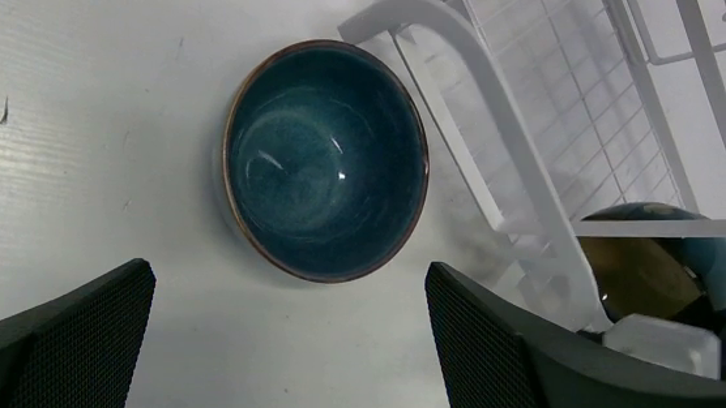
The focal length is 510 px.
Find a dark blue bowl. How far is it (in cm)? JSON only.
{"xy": [325, 157], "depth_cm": 36.2}
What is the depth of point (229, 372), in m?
0.33
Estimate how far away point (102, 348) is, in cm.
11.5
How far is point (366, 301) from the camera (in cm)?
38.6
